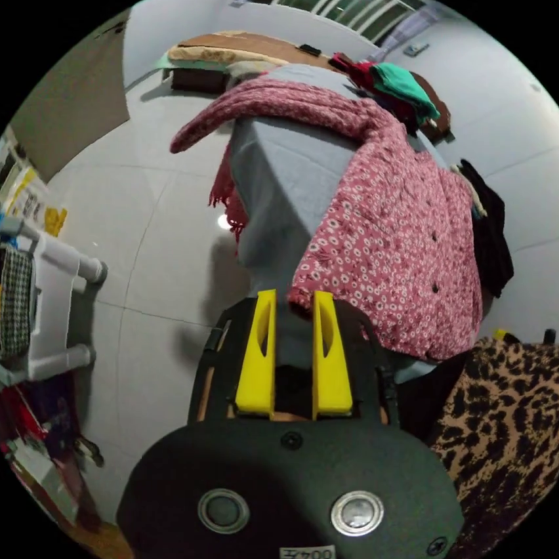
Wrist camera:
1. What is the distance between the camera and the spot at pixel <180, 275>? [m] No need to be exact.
1.06 m
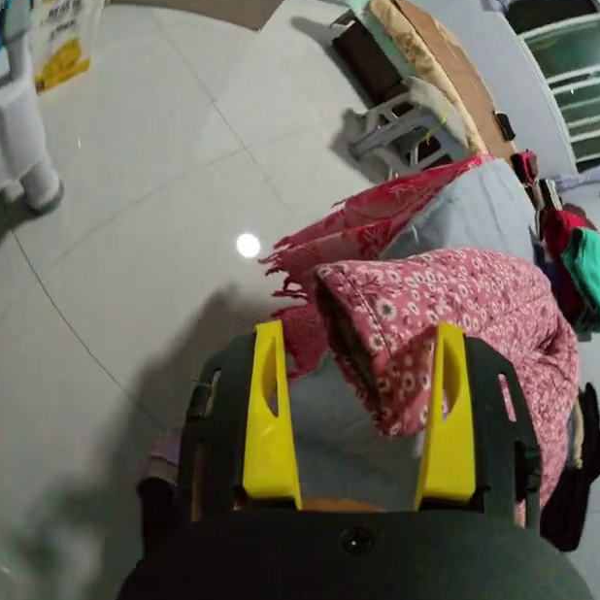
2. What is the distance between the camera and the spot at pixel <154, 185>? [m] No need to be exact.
1.03 m
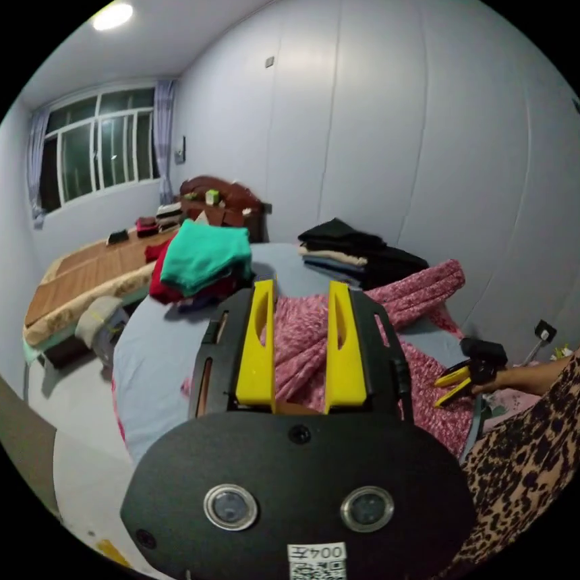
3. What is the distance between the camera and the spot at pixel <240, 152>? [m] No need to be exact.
1.77 m
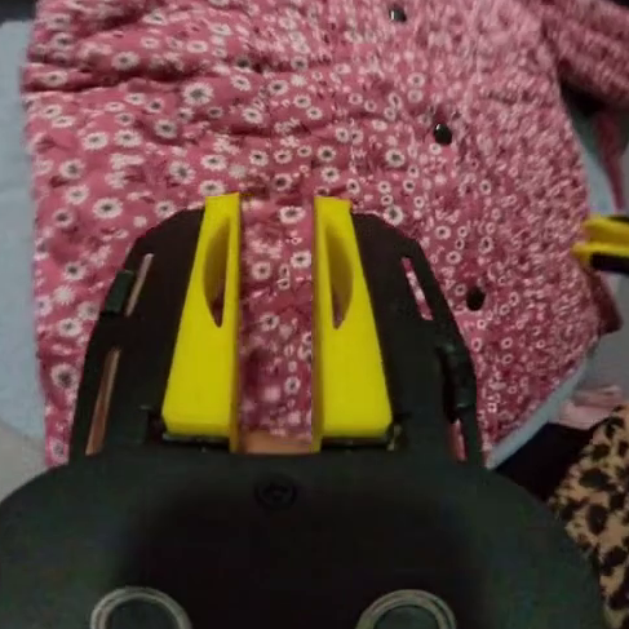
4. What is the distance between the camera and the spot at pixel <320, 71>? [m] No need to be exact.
0.22 m
